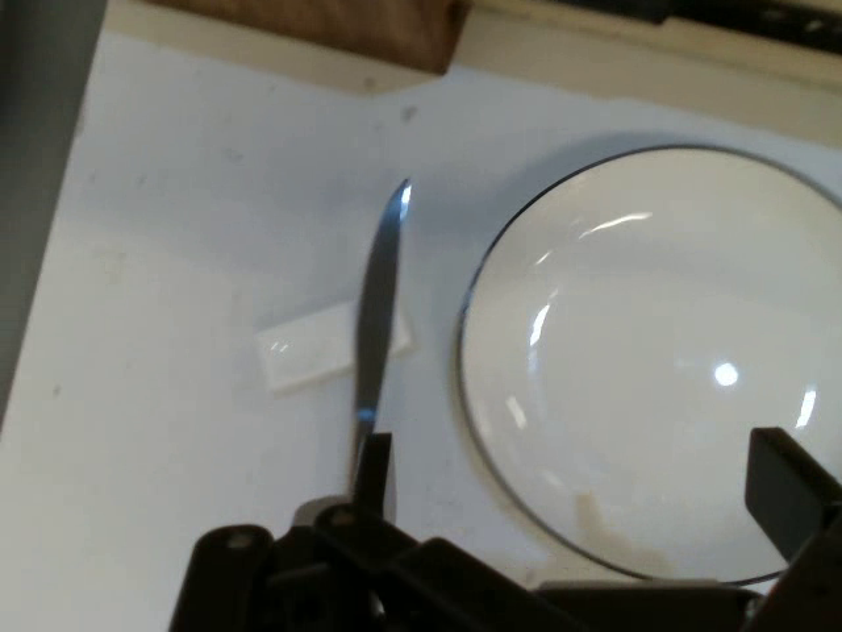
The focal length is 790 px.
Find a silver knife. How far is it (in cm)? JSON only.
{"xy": [375, 312], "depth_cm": 37.3}
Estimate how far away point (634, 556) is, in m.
0.333
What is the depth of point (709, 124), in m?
0.373
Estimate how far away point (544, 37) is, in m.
0.396
